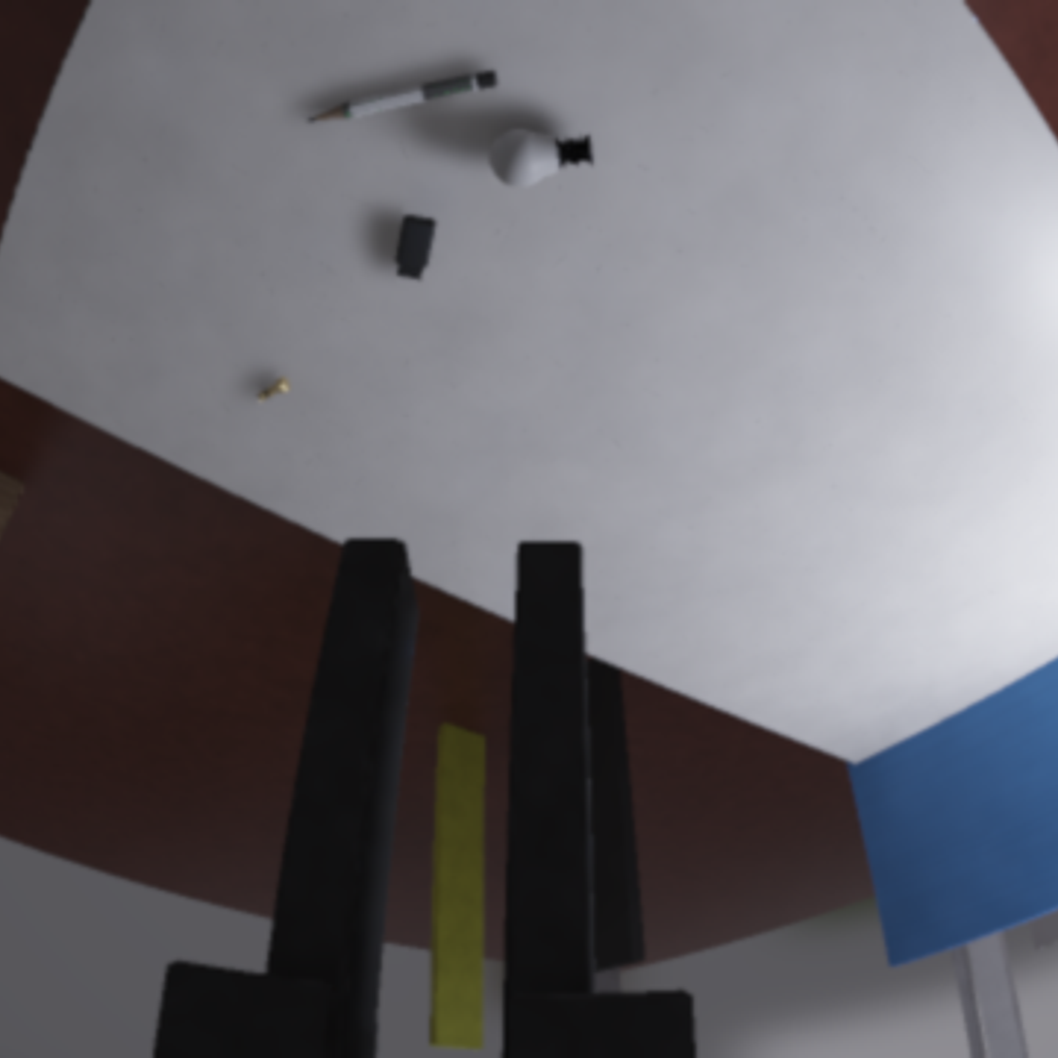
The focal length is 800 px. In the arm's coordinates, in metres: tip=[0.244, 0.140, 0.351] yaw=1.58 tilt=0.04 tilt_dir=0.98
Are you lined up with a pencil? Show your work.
Pencil: pixel (409, 95)
Going straight down, the gripper lands at: (499, 85)
Offset right in the image ≈ -0.043 m
Offset up in the image ≈ -0.002 m
Image right, in the arm's axes = (cos(yaw), sin(yaw)) = (cos(1.58), sin(1.58)) = (-0.009, 1.000)
Image up, in the arm's axes = (-sin(yaw), cos(yaw)) = (-1.000, -0.009)
Move = offset right · image right + offset up · image up = -0.043 · (-0.009, 1.000) + (-0.002) · (-1.000, -0.009) = (0.002, -0.043) m
Goal = tip + move = (0.244, 0.140) + (0.002, -0.043) = (0.246, 0.097) m
Distance to move = √(0.002² + (-0.043)²) = 0.043 m
Lined up (within 0.02 m)? 0.043 ≥ 0.02, so no
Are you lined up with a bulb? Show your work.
Bulb: pixel (536, 157)
Going straight down, the gripper lands at: (499, 85)
Offset right in the image ≈ 0.018 m
Offset up in the image ≈ -0.030 m
Image right, in the arm's axes = (cos(yaw), sin(yaw)) = (cos(1.58), sin(1.58)) = (-0.009, 1.000)
Image up, in the arm's axes = (-sin(yaw), cos(yaw)) = (-1.000, -0.009)
Move = offset right · image right + offset up · image up = 0.018 · (-0.009, 1.000) + (-0.030) · (-1.000, -0.009) = (0.030, 0.018) m
Goal = tip + move = (0.244, 0.140) + (0.030, 0.018) = (0.274, 0.158) m
Distance to move = √(0.030² + 0.018²) = 0.035 m
Lined up (within 0.02 m)? 0.035 ≥ 0.02, so no
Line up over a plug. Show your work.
Plug: pixel (415, 245)
Going straight down, the gripper lands at: (499, 85)
Offset right in the image ≈ -0.046 m
Offset up in the image ≈ -0.086 m
Image right, in the arm's axes = (cos(yaw), sin(yaw)) = (cos(1.58), sin(1.58)) = (-0.009, 1.000)
Image up, in the arm's axes = (-sin(yaw), cos(yaw)) = (-1.000, -0.009)
Move = offset right · image right + offset up · image up = -0.046 · (-0.009, 1.000) + (-0.086) · (-1.000, -0.009) = (0.086, -0.045) m
Goal = tip + move = (0.244, 0.140) + (0.086, -0.045) = (0.330, 0.095) m
Distance to move = √(0.086² + (-0.045)²) = 0.097 m
Lined up before moving (within 0.02 m)? 0.097 ≥ 0.02, so no
